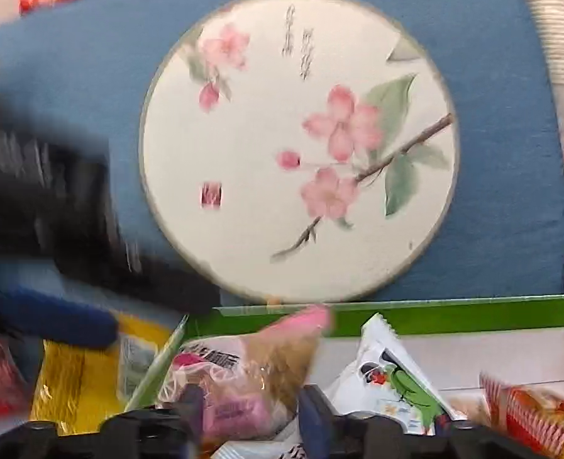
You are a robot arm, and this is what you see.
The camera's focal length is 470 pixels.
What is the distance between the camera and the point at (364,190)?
11.4 in
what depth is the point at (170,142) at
12.0 in
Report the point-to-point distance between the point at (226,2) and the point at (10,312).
11.3 in
